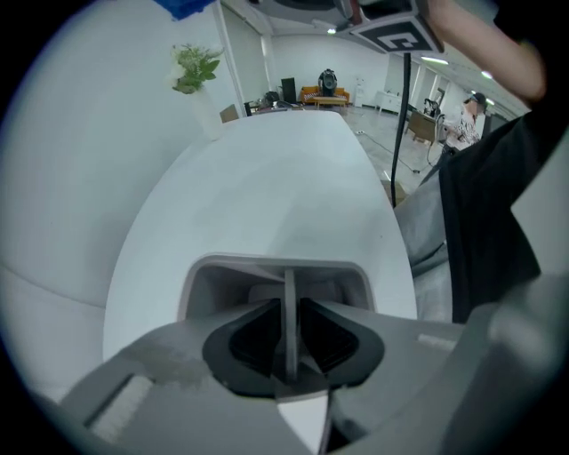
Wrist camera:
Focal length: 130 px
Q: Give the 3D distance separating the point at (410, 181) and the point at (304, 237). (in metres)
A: The distance of the point at (410, 181) from the point at (304, 237) is about 1.679 metres.
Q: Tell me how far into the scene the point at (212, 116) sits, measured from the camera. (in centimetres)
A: The distance between the lens and the point at (212, 116) is 32.3 centimetres.
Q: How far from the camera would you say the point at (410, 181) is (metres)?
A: From where the picture was taken, the point at (410, 181) is about 1.107 metres away.
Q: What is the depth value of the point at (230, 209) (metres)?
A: Relative to the camera, the point at (230, 209) sits at a depth of 0.202 metres.
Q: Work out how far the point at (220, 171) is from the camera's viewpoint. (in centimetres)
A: Relative to the camera, the point at (220, 171) sits at a depth of 26.1 centimetres.
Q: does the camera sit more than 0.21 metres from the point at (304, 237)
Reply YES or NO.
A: NO.
